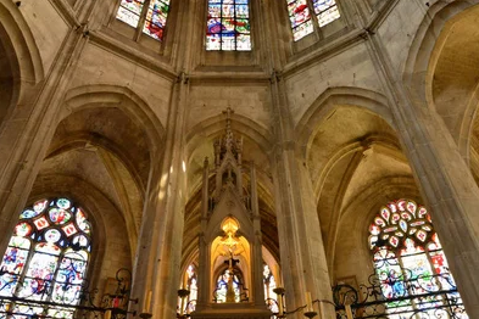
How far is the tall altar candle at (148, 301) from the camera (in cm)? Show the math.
Edge pixels: (151, 290), (145, 313)
Real size: about 34.8 cm
Apparent size = sqrt((151 - 145)^2 + (313 - 290)^2) = 24 px
Focal length: about 410 px
Distance = focal length * real size / apparent size = 410 * 34.8 / 24 = 594.5 cm
